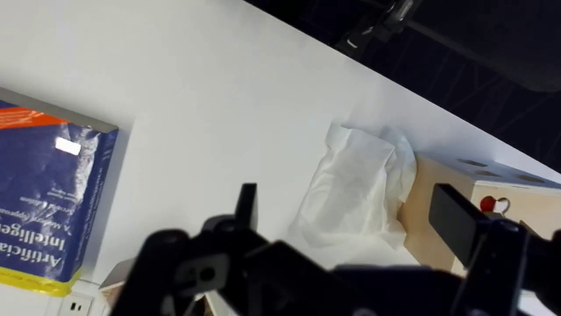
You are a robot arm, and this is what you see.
Query: From the camera, how far is the surface at (367, 146)?
Result: 480 millimeters.
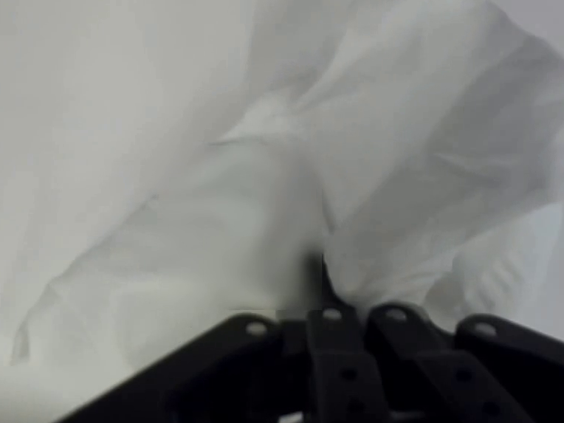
Query: From the camera, how far is the surface at (402, 418)?
Result: 98 millimeters.
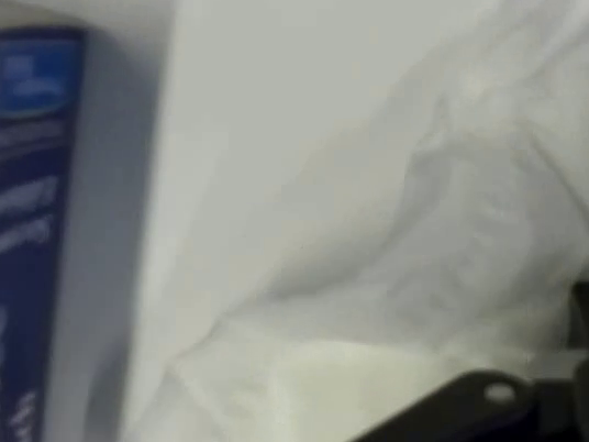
Query: From the camera, how far is the surface at (392, 353)?
Result: 157 millimeters.
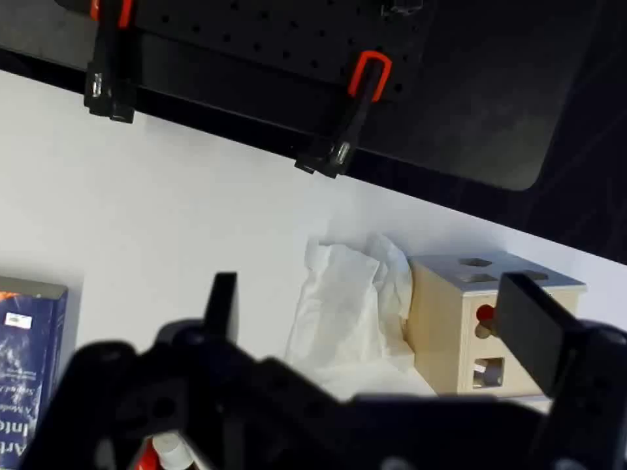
Query: From the camera, how far is the surface at (618, 140)?
Result: 1608 millimeters.
